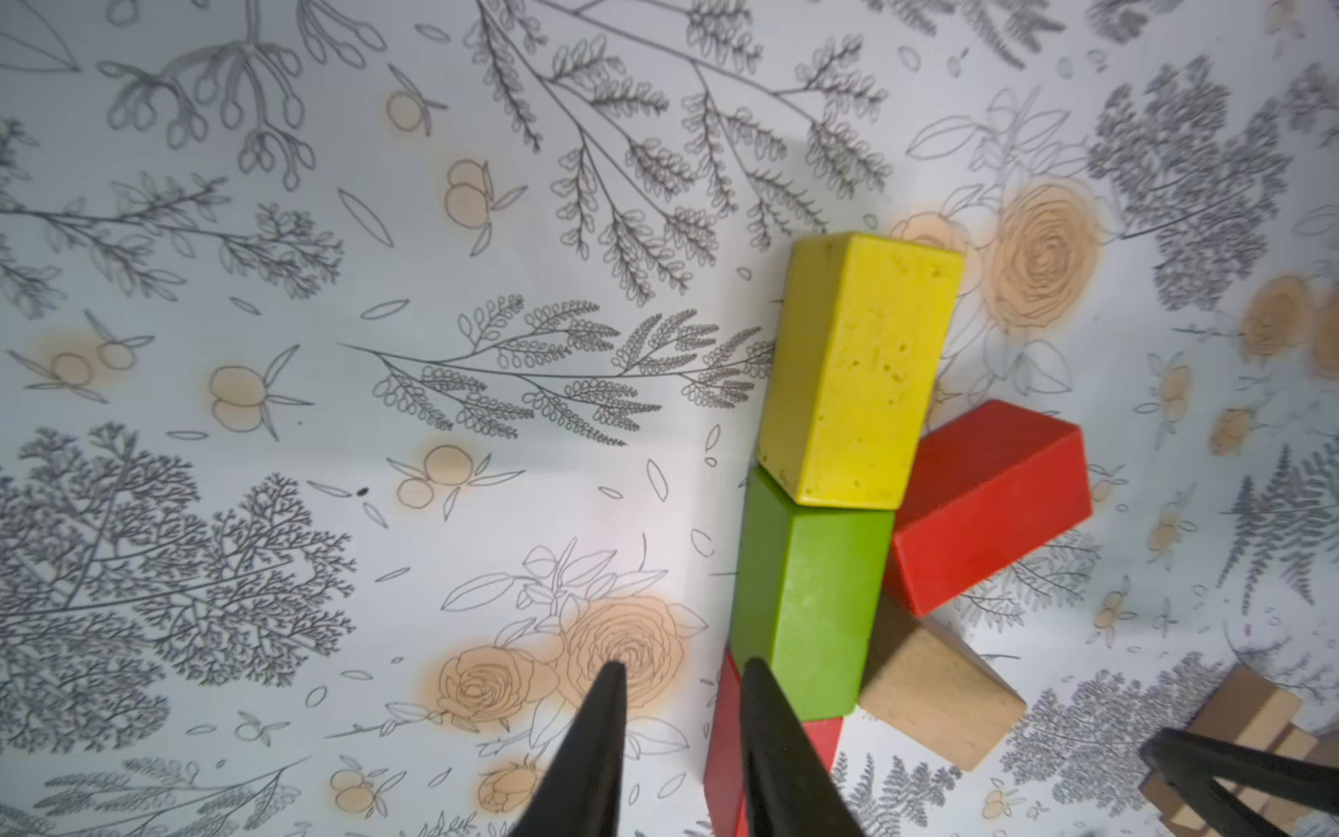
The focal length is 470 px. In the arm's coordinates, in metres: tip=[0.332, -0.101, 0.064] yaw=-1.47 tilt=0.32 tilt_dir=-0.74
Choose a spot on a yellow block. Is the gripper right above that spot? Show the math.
Yellow block: pixel (872, 291)
Going straight down, the gripper lands at: (638, 552)
Error right in the picture ≈ 0.048 m
Error up in the picture ≈ 0.070 m
Picture right, in the arm's axes = (cos(yaw), sin(yaw)) = (cos(-1.47), sin(-1.47)) = (0.101, -0.995)
Picture up, in the arm's axes = (-sin(yaw), cos(yaw)) = (0.995, 0.101)
Move = error right × picture right + error up × picture up = 0.048 × (0.101, -0.995) + 0.070 × (0.995, 0.101) = (0.074, -0.041) m
Goal = tip + move = (0.332, -0.101) + (0.074, -0.041) = (0.406, -0.142) m
Distance to move = √(0.074² + (-0.041)²) = 0.085 m
Lined up (within 0.02 m)? 0.085 ≥ 0.02, so no
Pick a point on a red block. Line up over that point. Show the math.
Red block: pixel (997, 489)
Going straight down, the gripper lands at: (638, 552)
Error right in the picture ≈ 0.093 m
Error up in the picture ≈ 0.022 m
Picture right, in the arm's axes = (cos(yaw), sin(yaw)) = (cos(-1.47), sin(-1.47)) = (0.101, -0.995)
Picture up, in the arm's axes = (-sin(yaw), cos(yaw)) = (0.995, 0.101)
Move = error right × picture right + error up × picture up = 0.093 × (0.101, -0.995) + 0.022 × (0.995, 0.101) = (0.031, -0.090) m
Goal = tip + move = (0.332, -0.101) + (0.031, -0.090) = (0.363, -0.191) m
Distance to move = √(0.031² + (-0.090)²) = 0.095 m
Lined up to begin with (within 0.02 m)? 0.095 ≥ 0.02, so no
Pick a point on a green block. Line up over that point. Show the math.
Green block: pixel (811, 553)
Going straight down, the gripper lands at: (638, 552)
Error right in the picture ≈ 0.039 m
Error up in the picture ≈ 0.011 m
Picture right, in the arm's axes = (cos(yaw), sin(yaw)) = (cos(-1.47), sin(-1.47)) = (0.101, -0.995)
Picture up, in the arm's axes = (-sin(yaw), cos(yaw)) = (0.995, 0.101)
Move = error right × picture right + error up × picture up = 0.039 × (0.101, -0.995) + 0.011 × (0.995, 0.101) = (0.015, -0.038) m
Goal = tip + move = (0.332, -0.101) + (0.015, -0.038) = (0.347, -0.139) m
Distance to move = √(0.015² + (-0.038)²) = 0.041 m
Lined up to begin with (within 0.02 m)? 0.041 ≥ 0.02, so no
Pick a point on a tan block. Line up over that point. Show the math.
Tan block: pixel (932, 690)
Going straight down, the gripper lands at: (638, 552)
Error right in the picture ≈ 0.084 m
Error up in the picture ≈ -0.039 m
Picture right, in the arm's axes = (cos(yaw), sin(yaw)) = (cos(-1.47), sin(-1.47)) = (0.101, -0.995)
Picture up, in the arm's axes = (-sin(yaw), cos(yaw)) = (0.995, 0.101)
Move = error right × picture right + error up × picture up = 0.084 × (0.101, -0.995) + (-0.039) × (0.995, 0.101) = (-0.030, -0.088) m
Goal = tip + move = (0.332, -0.101) + (-0.030, -0.088) = (0.302, -0.189) m
Distance to move = √((-0.030)² + (-0.088)²) = 0.093 m
Lined up to begin with (within 0.02 m)? 0.093 ≥ 0.02, so no
